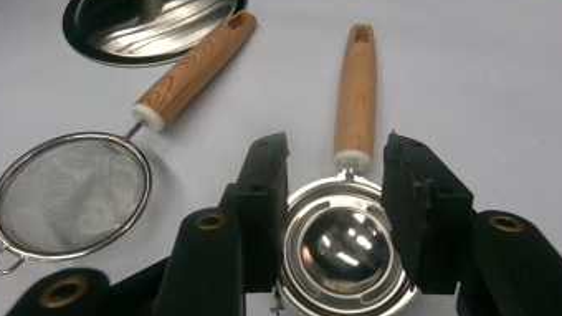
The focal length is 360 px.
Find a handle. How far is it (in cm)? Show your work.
Pixel: (171, 95)
Edge pixels: (183, 55), (208, 80)
Size in the image = √((208 - 183)² + (80 - 55)²) = 35 px
Physical size ≈ 2.2 cm
Depth = focal length × physical size / size in the image = 360 × 2.2 / 35 = 22.6 cm
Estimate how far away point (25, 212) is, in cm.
17.6
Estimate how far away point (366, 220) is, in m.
0.178
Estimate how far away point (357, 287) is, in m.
0.161
